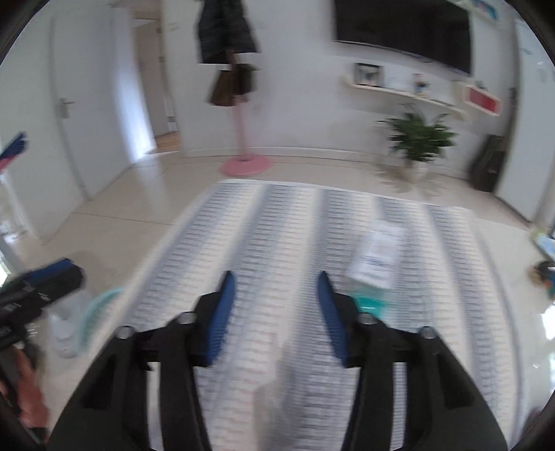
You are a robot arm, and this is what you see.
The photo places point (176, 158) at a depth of 1.90 m.
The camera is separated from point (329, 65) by 1.14 m.
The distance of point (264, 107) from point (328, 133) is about 0.51 m.
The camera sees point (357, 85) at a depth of 1.14 m.
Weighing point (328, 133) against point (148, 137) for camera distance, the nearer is point (328, 133).
